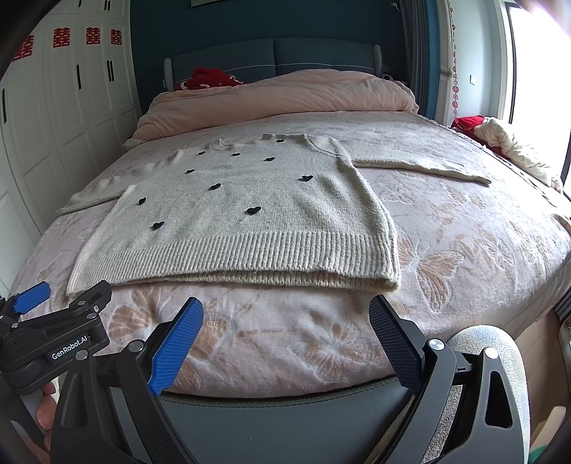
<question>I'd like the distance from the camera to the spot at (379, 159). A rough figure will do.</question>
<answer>The depth is 405 mm.</answer>
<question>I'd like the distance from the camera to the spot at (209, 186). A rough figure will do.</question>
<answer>The depth is 353 mm.</answer>
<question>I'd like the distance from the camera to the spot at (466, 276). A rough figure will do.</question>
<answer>The depth is 185 mm.</answer>
